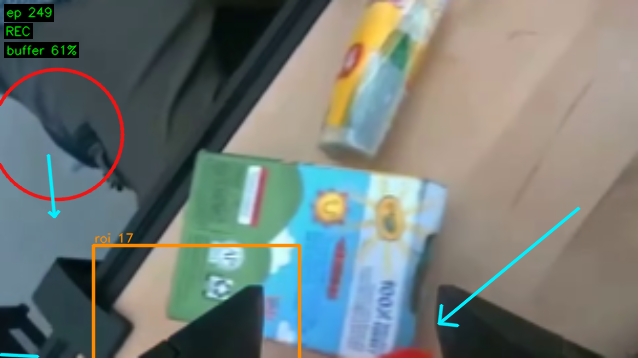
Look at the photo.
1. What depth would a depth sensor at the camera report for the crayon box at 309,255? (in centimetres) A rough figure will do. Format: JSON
{"value_cm": 17}
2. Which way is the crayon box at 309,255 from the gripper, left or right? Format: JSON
{"value": "left"}
